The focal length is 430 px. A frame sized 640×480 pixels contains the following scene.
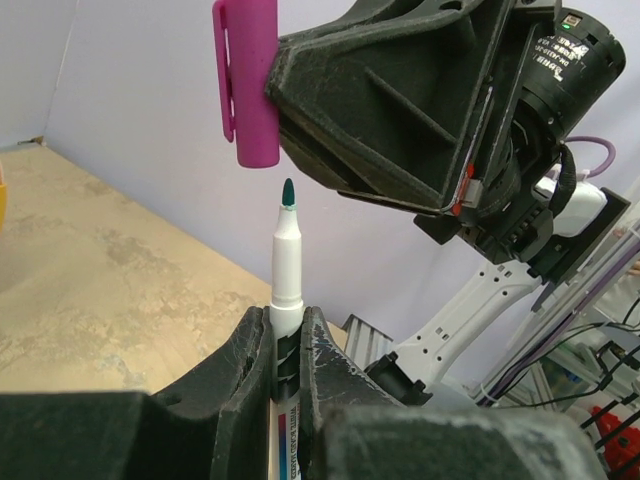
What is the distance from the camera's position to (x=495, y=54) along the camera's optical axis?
166 mm

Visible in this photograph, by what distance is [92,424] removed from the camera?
0.032 meters

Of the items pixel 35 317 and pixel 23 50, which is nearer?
pixel 35 317

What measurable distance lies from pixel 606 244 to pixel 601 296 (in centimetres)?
8.6

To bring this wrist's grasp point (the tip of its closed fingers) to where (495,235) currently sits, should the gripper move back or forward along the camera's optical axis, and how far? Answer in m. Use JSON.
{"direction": "forward", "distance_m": 0.141}

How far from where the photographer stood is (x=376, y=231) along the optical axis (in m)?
0.801

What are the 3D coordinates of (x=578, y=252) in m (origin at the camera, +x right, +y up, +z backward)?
(0.282, -0.014, -0.472)

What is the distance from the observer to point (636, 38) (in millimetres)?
666

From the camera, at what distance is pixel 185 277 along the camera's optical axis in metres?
0.720

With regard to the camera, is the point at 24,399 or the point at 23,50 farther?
the point at 23,50

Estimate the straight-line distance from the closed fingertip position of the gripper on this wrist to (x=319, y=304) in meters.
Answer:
0.740

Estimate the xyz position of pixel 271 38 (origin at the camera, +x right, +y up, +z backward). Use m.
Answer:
(-0.011, 0.047, -0.100)

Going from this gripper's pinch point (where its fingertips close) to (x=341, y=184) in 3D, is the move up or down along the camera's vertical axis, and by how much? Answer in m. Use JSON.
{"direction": "up", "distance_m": 0.046}

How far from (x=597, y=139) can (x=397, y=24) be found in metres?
0.720

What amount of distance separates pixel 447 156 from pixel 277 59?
7.6 centimetres

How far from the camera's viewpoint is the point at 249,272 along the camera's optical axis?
873 millimetres

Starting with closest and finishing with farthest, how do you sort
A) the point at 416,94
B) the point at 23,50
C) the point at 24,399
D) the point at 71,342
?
the point at 24,399 → the point at 416,94 → the point at 71,342 → the point at 23,50

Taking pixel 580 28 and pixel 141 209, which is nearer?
pixel 580 28

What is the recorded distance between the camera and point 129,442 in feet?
0.109

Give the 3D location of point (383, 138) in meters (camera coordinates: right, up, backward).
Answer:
(0.020, 0.032, -0.136)

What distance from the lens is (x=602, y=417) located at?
7.215 ft

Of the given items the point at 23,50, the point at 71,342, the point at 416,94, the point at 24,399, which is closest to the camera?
the point at 24,399

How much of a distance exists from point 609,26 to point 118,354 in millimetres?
858

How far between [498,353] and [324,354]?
84.4cm

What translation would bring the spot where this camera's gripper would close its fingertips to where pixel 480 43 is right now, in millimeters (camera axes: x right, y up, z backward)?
(68, 96, -7)

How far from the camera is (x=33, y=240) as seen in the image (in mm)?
611

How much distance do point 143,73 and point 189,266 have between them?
36.7 centimetres
